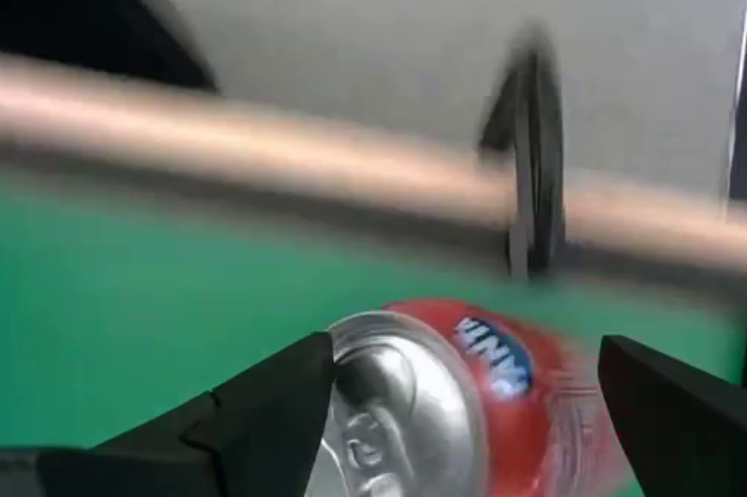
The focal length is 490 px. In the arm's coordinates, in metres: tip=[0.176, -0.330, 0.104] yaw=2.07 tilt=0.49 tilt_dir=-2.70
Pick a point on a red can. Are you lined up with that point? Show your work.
Red can: at (440, 427)
Spot straight below the gripper: (438, 345)
Gap right in the image ≈ -0.005 m
Gap up in the image ≈ -0.019 m
Image right, in the arm's axes = (cos(yaw), sin(yaw)) = (cos(2.07), sin(2.07)) = (-0.479, 0.878)
Image up, in the arm's axes = (-sin(yaw), cos(yaw)) = (-0.878, -0.479)
Move = gap right * image right + gap up * image up = -0.005 * (-0.479, 0.878) + (-0.019) * (-0.878, -0.479) = (0.019, 0.005) m
New position = tip + move = (0.176, -0.330) + (0.019, 0.005) = (0.195, -0.325) m
Distance to move = sqrt(0.019^2 + 0.005^2) = 0.01965 m
Lined up (within 0.02 m)? 0.01965 < 0.02, so yes
